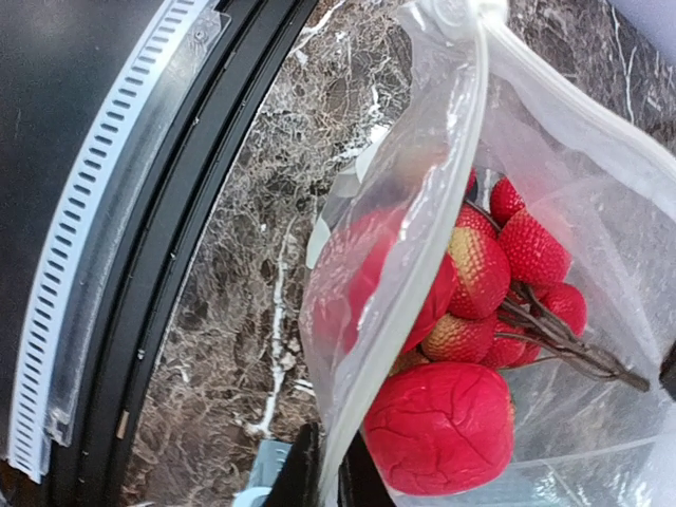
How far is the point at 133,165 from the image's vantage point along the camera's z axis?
248mm

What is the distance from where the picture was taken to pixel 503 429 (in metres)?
0.126

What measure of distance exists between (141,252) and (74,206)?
7.2cm

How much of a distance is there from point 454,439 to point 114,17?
0.393 metres

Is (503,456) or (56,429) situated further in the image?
(56,429)

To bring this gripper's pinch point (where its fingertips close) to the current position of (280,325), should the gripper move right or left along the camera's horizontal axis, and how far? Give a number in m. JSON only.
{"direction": "left", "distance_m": 0.037}

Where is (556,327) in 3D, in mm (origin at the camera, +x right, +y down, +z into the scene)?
(122, 39, 165)

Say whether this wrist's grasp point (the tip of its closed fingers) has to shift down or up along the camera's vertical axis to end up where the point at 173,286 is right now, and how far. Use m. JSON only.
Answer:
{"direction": "up", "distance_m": 0.027}

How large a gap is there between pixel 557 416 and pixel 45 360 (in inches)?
20.06

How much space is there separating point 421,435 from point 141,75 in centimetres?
31.4

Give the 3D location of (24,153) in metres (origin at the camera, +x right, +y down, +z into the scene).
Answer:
(-0.264, -0.088, 0.230)

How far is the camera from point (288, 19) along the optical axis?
0.266 metres

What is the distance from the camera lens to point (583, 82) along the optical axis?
0.318 meters

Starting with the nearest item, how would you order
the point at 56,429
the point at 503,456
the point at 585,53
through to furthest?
the point at 503,456 → the point at 56,429 → the point at 585,53

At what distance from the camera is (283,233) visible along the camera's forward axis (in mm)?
269

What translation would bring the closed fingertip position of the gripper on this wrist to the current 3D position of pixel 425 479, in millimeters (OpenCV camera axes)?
(40, 42, 34)

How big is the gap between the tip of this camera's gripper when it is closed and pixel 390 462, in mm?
58

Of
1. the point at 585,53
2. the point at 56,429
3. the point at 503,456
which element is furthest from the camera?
the point at 585,53

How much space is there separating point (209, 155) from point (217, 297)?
0.354 ft

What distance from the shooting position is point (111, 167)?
24.5cm

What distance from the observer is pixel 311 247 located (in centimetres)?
27.1

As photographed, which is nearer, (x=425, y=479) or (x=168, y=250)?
(x=425, y=479)

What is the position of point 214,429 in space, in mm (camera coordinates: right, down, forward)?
(-92, 143, 262)

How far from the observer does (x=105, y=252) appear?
0.245m

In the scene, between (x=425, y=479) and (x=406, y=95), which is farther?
(x=406, y=95)

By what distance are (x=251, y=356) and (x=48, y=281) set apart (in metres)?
0.184

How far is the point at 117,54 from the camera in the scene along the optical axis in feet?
0.792
